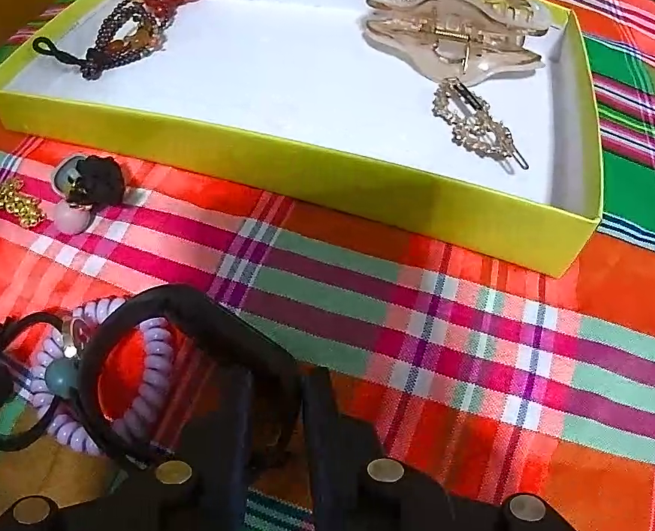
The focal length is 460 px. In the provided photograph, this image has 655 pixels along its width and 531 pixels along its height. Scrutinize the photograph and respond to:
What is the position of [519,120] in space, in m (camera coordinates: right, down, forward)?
(0.088, -0.065, 0.189)

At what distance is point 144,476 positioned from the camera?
0.072m

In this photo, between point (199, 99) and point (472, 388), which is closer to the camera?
point (472, 388)

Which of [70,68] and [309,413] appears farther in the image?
[70,68]

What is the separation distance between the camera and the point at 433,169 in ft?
0.570

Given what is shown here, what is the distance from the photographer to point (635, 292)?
0.476 ft

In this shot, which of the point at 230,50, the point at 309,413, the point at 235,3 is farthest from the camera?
the point at 235,3

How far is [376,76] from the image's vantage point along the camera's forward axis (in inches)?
8.06

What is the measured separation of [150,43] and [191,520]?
23.7cm

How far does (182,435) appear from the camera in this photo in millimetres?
87

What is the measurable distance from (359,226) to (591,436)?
4.18 inches

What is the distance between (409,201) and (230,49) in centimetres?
14.3

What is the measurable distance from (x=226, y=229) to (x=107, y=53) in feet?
0.467

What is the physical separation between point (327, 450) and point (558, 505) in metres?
0.081

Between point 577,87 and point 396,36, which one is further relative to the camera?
point 396,36

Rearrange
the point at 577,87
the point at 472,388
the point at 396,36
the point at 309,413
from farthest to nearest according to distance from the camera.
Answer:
the point at 396,36 > the point at 577,87 > the point at 472,388 > the point at 309,413

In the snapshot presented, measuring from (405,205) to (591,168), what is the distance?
0.226 ft

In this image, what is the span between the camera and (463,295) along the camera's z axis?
14.7cm

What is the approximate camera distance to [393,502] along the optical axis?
7.2 centimetres

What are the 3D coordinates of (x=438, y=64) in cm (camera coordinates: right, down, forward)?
(5.3, -9.2, 19.5)

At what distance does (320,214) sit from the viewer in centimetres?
16.5

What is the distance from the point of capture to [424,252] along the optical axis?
0.509 feet

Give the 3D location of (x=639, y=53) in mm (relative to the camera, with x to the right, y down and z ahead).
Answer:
(209, -136, 228)
